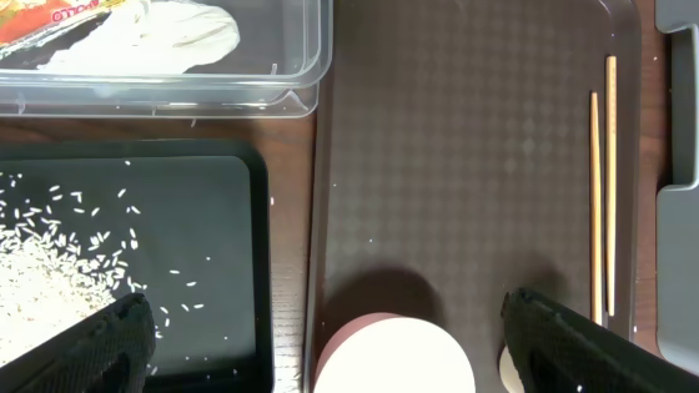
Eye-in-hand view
the white bowl at (391, 356) alignment move from the tool axis: Right by 2 in, down by 7 in
end effector tip to the snack wrapper at (54, 0) distance: 11 in
the white bowl at (391, 356) along-axis distance ahead of gripper: 5 in
